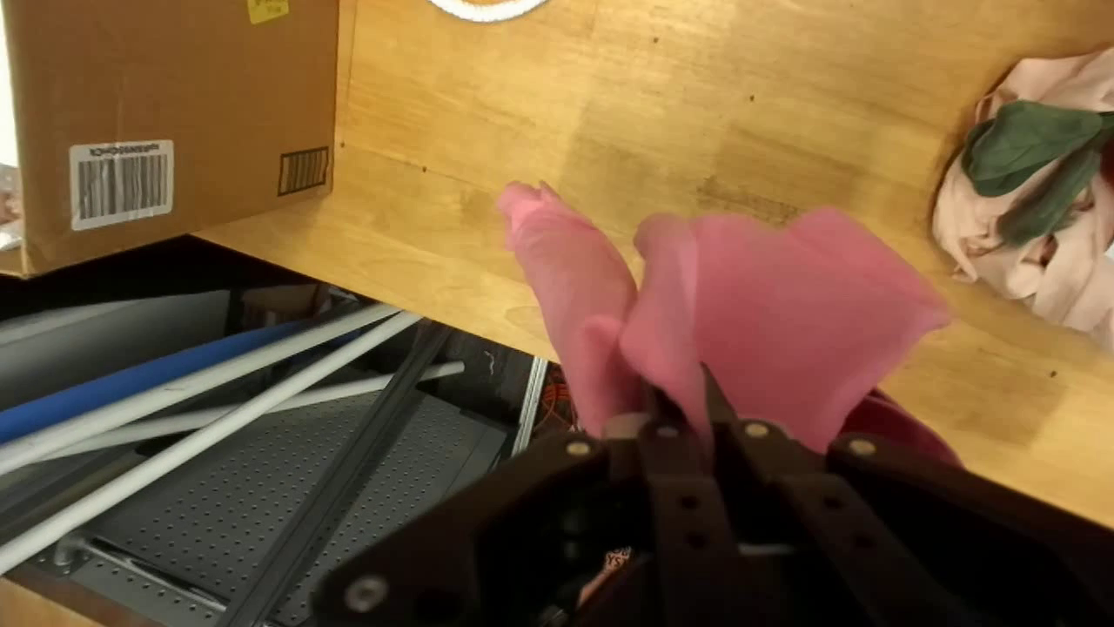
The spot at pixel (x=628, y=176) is 0 cm above the table.
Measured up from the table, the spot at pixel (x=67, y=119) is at 28 cm.
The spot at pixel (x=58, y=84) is 28 cm above the table.
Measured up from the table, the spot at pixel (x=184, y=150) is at 19 cm.
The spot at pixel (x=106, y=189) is 26 cm above the table.
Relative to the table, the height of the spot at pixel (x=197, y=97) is 18 cm.
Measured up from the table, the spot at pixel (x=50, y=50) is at 29 cm.
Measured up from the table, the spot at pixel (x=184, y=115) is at 19 cm.
